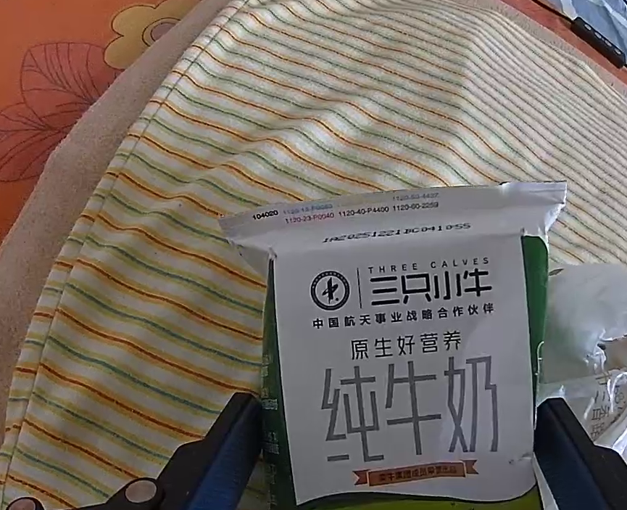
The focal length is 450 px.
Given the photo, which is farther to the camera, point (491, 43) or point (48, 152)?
point (491, 43)

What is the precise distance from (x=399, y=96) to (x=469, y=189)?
111 mm

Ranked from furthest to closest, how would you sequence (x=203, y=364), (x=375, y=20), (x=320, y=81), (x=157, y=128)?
(x=375, y=20)
(x=320, y=81)
(x=157, y=128)
(x=203, y=364)

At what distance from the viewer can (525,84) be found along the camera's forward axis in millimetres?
233

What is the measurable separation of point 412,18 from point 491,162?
0.104 meters

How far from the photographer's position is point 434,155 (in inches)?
7.40

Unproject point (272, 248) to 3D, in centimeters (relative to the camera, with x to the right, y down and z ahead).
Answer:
(-1.0, -0.2, 11.2)

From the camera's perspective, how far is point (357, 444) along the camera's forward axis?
0.096 meters

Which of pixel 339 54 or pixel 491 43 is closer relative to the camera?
pixel 339 54

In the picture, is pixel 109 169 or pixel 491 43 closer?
pixel 109 169

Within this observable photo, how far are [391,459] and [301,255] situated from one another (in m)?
0.053

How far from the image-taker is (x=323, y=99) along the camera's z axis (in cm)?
19.1

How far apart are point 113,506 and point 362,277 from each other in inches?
2.94

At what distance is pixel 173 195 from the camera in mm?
156

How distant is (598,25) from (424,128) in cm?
47.2

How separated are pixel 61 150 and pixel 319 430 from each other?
14.3cm

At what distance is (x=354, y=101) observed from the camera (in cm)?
19.3

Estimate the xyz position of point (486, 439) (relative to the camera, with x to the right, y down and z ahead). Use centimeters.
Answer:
(3.8, 4.2, 9.0)

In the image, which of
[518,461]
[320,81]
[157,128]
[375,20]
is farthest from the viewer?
[375,20]

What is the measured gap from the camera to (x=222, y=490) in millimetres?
82

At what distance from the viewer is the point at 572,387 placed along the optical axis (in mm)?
116

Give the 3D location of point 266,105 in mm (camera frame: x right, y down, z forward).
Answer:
(-21, -63, 182)

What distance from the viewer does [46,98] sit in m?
0.178
